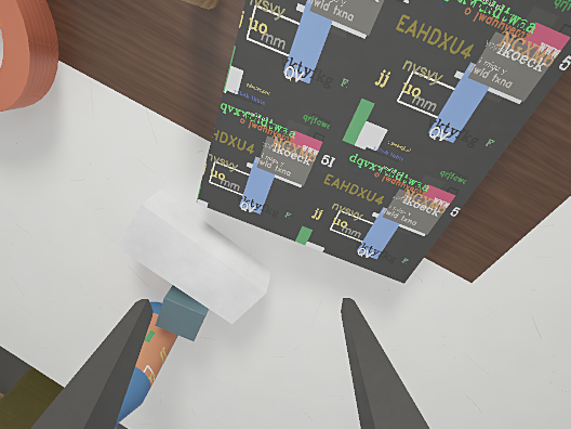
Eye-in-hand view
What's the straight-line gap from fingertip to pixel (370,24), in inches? About 6.2 inches
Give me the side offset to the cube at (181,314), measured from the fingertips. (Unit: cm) Left: 7.2 centimeters
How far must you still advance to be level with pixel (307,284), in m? About 0.135 meters
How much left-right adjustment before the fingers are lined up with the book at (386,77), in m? Right: 0.069 meters
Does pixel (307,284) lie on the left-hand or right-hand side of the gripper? Right
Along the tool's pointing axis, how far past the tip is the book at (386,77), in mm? About 128 millimeters
